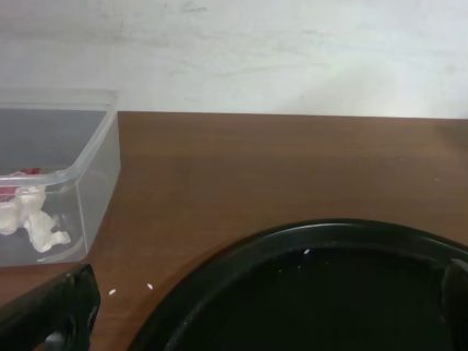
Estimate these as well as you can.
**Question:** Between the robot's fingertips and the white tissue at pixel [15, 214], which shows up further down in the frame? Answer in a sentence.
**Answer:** The robot's fingertips are further down in the frame.

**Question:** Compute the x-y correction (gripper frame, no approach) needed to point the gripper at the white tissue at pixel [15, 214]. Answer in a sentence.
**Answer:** Move 19.6 centimeters left and 8.6 centimeters down.

